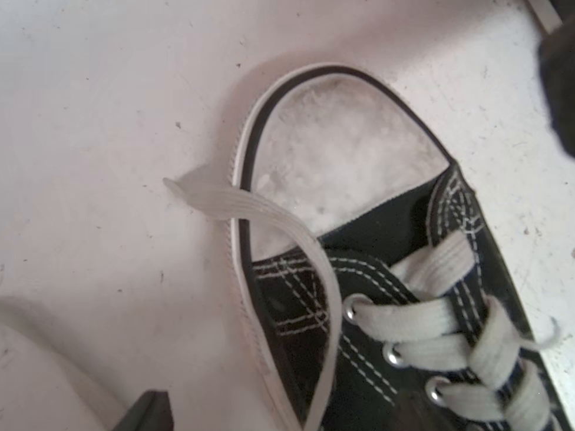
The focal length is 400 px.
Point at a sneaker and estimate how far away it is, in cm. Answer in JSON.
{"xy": [366, 225], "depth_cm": 11.8}
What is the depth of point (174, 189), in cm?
15.9
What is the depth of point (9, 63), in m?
0.169
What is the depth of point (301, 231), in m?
0.115
